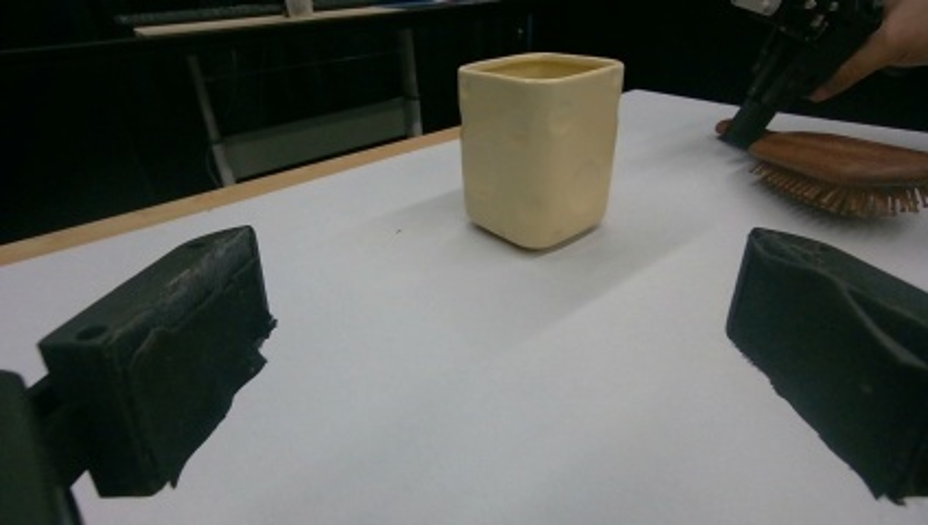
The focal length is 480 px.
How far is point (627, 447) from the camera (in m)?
0.187
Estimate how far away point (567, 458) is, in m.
0.184
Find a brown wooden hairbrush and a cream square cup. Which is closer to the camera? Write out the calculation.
Brown wooden hairbrush: at (843, 165), depth ≈ 32.0 cm
Cream square cup: at (539, 147), depth ≈ 27.3 cm
Compare the depths: 27.3 < 32.0
Closer: cream square cup
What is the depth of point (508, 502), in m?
0.170
